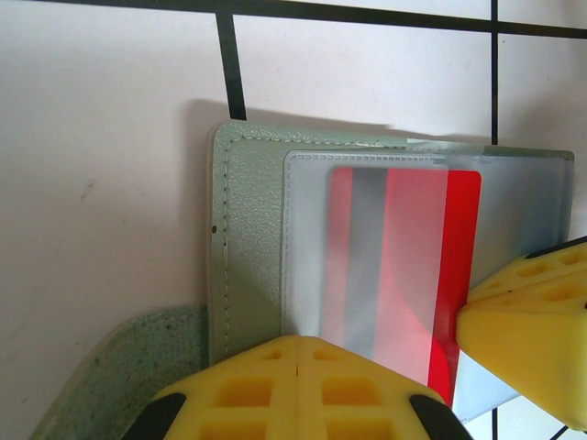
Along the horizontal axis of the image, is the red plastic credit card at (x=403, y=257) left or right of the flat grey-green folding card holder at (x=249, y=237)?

right

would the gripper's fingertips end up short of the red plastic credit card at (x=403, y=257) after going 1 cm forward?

yep

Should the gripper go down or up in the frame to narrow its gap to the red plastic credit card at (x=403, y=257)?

up

